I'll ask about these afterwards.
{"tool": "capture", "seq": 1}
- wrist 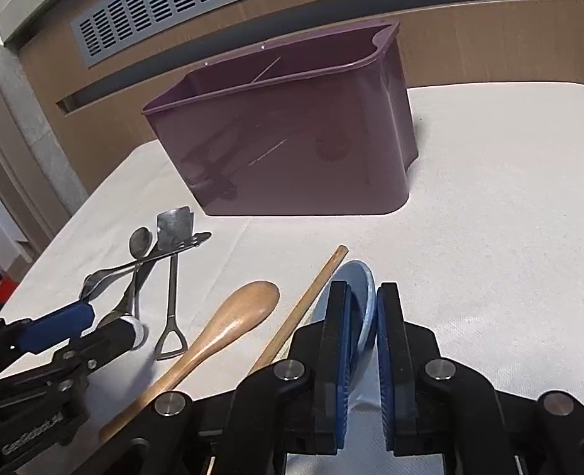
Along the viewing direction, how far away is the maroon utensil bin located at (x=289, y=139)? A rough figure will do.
About 23 cm
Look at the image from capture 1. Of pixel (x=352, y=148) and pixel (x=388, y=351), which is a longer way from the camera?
Pixel (x=352, y=148)
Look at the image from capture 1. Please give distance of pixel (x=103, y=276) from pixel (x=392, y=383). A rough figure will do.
About 30 cm
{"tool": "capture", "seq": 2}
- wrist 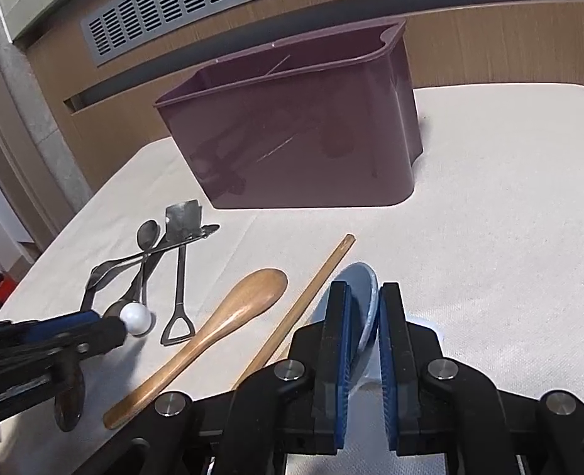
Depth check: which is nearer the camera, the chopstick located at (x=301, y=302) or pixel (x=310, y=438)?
Pixel (x=310, y=438)
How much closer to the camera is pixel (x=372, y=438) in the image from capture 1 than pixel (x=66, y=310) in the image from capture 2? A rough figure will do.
15 cm
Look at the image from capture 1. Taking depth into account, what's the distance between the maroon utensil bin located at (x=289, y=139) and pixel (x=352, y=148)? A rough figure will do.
About 4 cm
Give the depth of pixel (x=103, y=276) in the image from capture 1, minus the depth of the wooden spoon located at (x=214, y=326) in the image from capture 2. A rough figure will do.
9 cm
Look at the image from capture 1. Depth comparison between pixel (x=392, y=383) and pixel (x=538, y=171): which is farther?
Pixel (x=538, y=171)
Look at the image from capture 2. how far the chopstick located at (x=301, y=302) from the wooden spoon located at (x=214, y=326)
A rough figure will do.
About 5 cm
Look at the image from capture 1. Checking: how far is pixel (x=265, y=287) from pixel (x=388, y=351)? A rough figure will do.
About 15 cm
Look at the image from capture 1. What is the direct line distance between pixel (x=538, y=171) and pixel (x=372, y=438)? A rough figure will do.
About 20 cm
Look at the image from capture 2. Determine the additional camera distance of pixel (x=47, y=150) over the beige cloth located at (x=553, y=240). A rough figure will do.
About 44 cm
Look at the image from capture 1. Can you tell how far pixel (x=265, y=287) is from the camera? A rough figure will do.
About 23 cm
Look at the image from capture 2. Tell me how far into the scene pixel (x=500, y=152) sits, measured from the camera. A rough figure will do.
About 25 cm
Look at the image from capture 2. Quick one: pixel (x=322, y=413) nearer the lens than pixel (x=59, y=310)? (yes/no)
Yes
